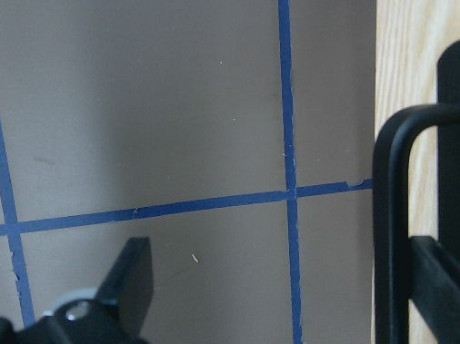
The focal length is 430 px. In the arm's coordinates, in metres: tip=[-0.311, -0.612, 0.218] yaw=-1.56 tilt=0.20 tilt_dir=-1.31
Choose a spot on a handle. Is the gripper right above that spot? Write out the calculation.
Handle: pixel (390, 230)
Where the gripper would land: (218, 153)
Gap right in the image ≈ 0.029 m
Gap up in the image ≈ 0.016 m (measured in the arm's xy plane; from this camera angle, the point appears below the landing spot)
Image right, in the arm's axes = (cos(yaw), sin(yaw)) = (cos(-1.56), sin(-1.56)) = (0.011, -1.000)
Image up, in the arm's axes = (-sin(yaw), cos(yaw)) = (1.000, 0.011)
Move = gap right × image right + gap up × image up = 0.029 × (0.011, -1.000) + 0.016 × (1.000, 0.011) = (0.016, -0.029) m
Goal = tip + move = (-0.311, -0.612) + (0.016, -0.029) = (-0.295, -0.641) m
Distance to move = √(0.016² + (-0.029)²) = 0.033 m
Lined up (within 0.02 m)? 0.033 ≥ 0.02, so no
